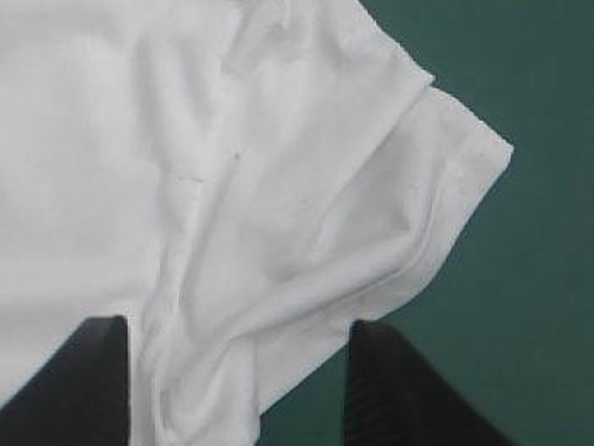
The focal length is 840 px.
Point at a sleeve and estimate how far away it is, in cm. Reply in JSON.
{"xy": [349, 172], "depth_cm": 36.5}
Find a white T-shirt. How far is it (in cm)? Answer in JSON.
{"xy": [34, 68], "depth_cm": 37.6}
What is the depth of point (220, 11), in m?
0.375
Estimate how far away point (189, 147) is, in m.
0.367
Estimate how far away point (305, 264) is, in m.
0.358
